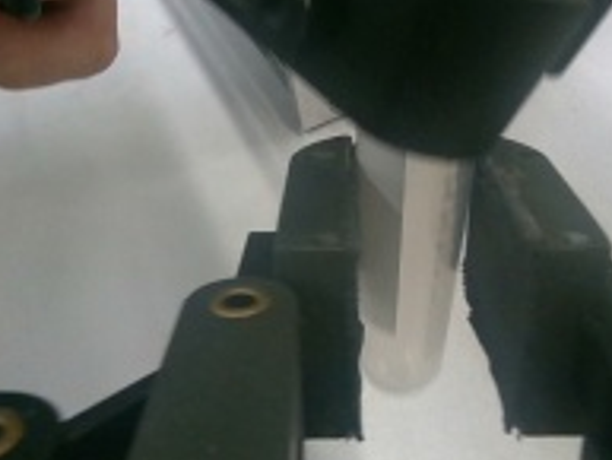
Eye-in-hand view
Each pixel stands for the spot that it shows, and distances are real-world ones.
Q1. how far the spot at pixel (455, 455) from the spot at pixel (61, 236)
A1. Somewhere around 0.153 m.

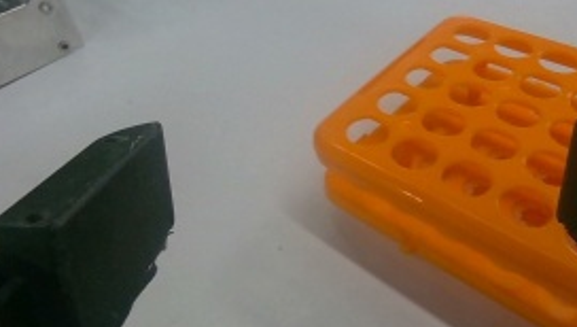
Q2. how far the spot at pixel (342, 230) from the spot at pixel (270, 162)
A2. Somewhere around 0.060 m.

